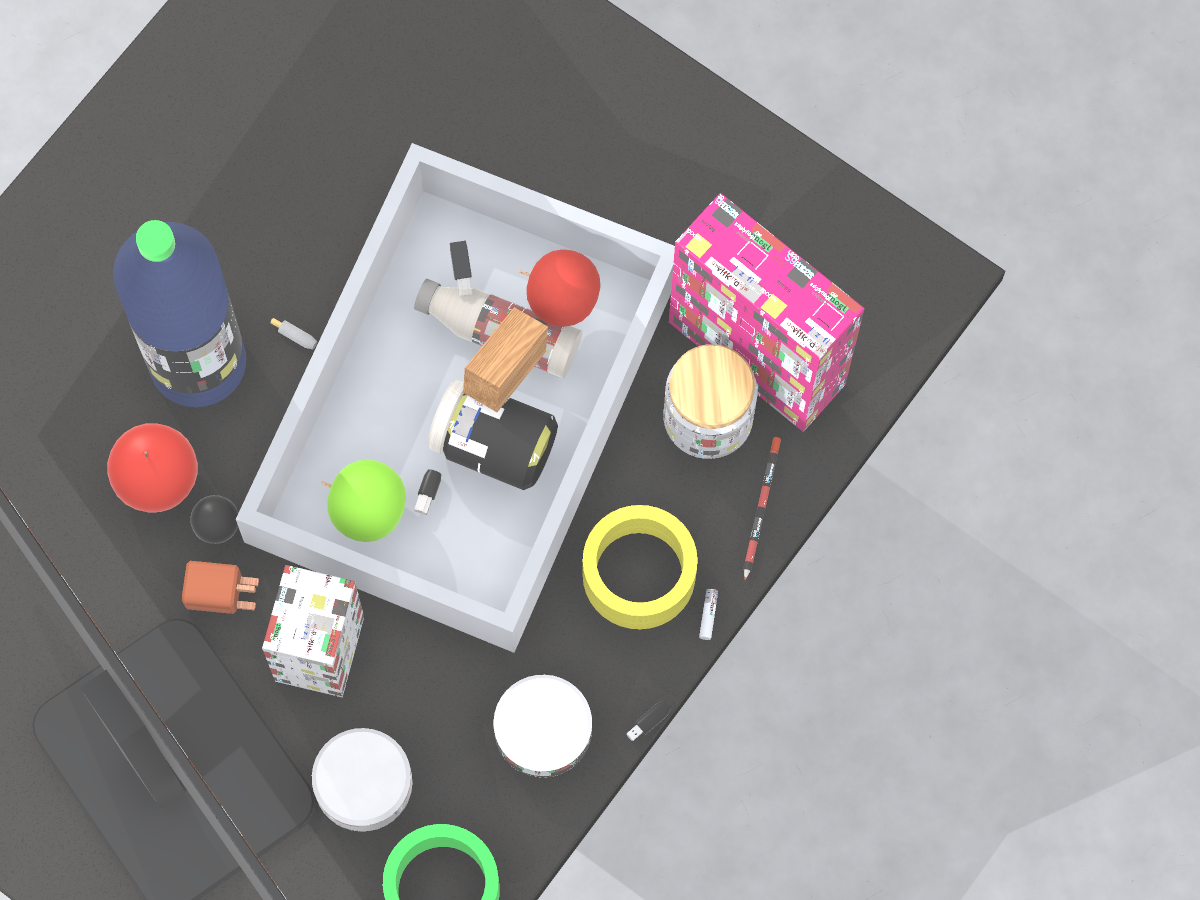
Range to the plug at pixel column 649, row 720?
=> About 2.81m from the camera.
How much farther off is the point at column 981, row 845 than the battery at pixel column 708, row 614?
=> The point at column 981, row 845 is farther by 0.57m.
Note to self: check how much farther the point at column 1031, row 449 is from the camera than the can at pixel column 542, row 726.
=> 0.76m behind.
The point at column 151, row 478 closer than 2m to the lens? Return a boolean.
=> false
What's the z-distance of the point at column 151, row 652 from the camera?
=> Looks like 2.82m.
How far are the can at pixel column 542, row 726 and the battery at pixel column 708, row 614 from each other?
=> Best guess: 0.18m.
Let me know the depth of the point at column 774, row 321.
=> Roughly 2.71m.
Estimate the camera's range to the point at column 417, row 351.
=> 2.91m or so.
